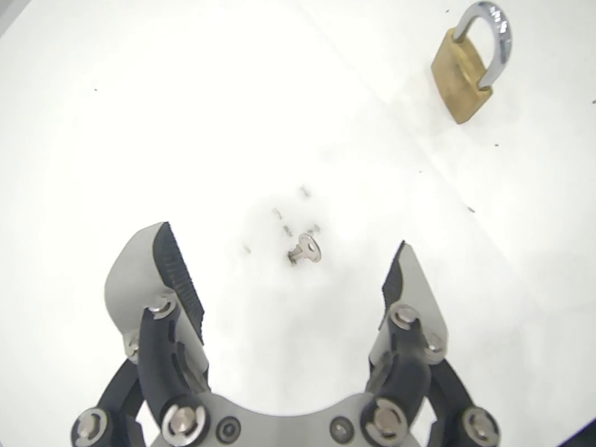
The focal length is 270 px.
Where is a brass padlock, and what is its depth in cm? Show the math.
Position in the image: (463, 81)
Endpoints: (447, 107), (497, 5)
Apparent size = √((497 − 447)² + (107 − 5)²) = 114 px
Actual size ≈ 6.1 cm
Distance = focal length × actual size / apparent size = 270 × 6.1 / 114 = 14.4 cm
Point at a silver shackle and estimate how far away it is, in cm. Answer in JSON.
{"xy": [485, 10], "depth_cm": 11.2}
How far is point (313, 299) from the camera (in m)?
0.182
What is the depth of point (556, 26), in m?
0.159
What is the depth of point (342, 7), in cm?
18.4
